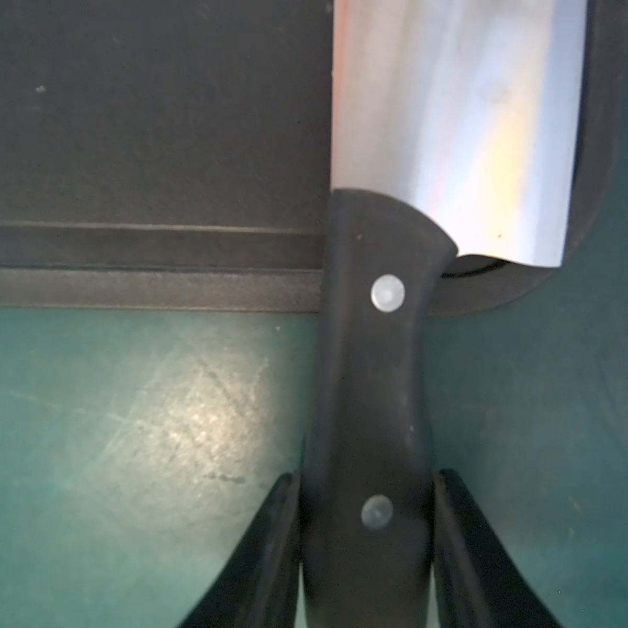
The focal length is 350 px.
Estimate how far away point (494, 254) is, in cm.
8.8
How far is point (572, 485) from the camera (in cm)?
10.7
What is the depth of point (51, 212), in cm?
9.3
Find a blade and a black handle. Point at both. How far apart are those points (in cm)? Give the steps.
Blade: at (458, 81), depth ~ 8.0 cm
Black handle: at (368, 439), depth ~ 7.4 cm
Offset across the image ~ 7.6 cm
Depth offset = 8.0 - 7.4 = 0.6 cm
Distance = sqrt(offset across the image**2 + depth offset**2) = sqrt(7.6**2 + 0.6**2) = 7.6 cm
